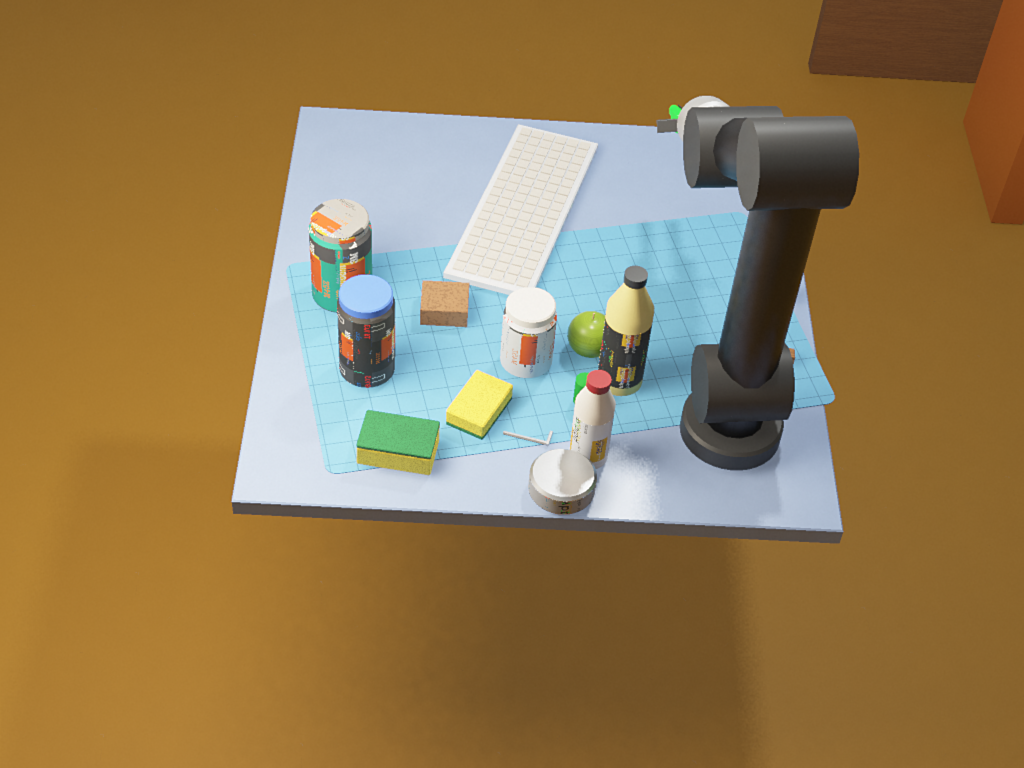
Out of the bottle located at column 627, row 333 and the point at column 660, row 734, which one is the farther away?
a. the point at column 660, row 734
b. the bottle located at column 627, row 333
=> a
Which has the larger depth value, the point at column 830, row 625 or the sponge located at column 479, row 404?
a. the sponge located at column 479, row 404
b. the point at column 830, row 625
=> b
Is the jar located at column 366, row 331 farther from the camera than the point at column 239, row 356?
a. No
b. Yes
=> a
